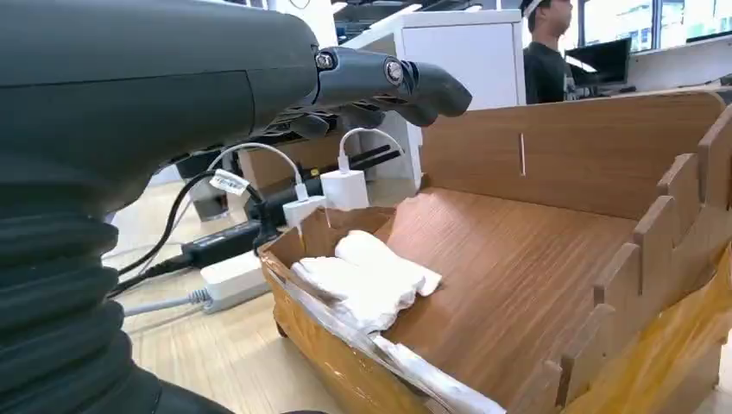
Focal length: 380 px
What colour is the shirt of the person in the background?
The person's shirt is black.
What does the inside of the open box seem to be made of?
Wood or wood-look board
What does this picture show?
A dark robot hand reaches over an open box with a crumpled white item in it, on a table with cables and chargers in an office.
Are the camera and the white wad at column 367, row 276 separated by more than 50 cm? Yes or no?
no
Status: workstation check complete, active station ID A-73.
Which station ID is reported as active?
The active station ID is A-73.
Roughly how far is pixel column 566, row 107 from pixel column 695, row 337 in the actual scene? [cm]
around 11.8 cm
need distance pixel column 663, row 241 to the white wad at column 367, row 276
[cm]
around 14.6 cm
What is the distance between the camera and pixel column 695, row 337? [cm]
around 14.2 cm
